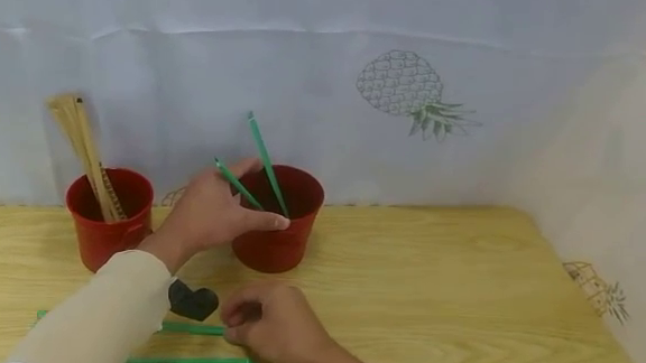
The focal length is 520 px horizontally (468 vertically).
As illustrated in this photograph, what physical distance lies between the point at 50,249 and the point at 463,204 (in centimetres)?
56.7

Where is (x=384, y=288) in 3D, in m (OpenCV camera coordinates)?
(0.072, 0.146, 0.659)

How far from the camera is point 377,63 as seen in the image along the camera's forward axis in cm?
59.6

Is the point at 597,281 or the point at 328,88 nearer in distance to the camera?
the point at 328,88

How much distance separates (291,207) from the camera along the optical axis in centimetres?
63.0

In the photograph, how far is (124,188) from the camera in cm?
55.1

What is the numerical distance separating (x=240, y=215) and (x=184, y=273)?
0.165 meters

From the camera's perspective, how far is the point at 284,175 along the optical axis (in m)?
0.619

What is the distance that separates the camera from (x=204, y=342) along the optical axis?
550 mm

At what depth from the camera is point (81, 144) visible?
1.721 ft

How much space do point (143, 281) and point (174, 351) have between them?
0.574 feet

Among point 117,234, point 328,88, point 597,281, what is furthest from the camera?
point 597,281

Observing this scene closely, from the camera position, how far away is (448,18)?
0.558 metres

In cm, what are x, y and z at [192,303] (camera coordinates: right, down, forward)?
(-11.9, 12.5, 46.2)

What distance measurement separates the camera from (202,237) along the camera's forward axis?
47.0 cm

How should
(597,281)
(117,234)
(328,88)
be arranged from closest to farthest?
1. (117,234)
2. (328,88)
3. (597,281)

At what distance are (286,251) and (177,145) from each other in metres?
0.192

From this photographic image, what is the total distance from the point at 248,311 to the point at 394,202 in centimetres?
31.1

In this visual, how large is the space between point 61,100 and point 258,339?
13.35 inches

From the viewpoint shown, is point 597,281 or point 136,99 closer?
point 136,99

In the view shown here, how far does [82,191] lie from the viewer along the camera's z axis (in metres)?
0.540

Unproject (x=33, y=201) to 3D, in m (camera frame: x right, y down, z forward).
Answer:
(-0.382, 0.030, 0.626)
